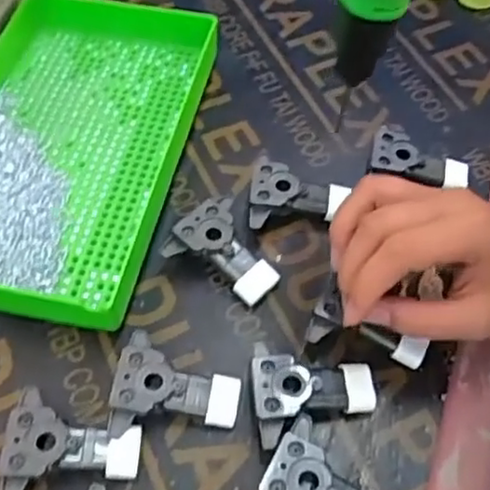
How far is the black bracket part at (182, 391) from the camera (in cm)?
35.3
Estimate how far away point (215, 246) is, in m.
0.387
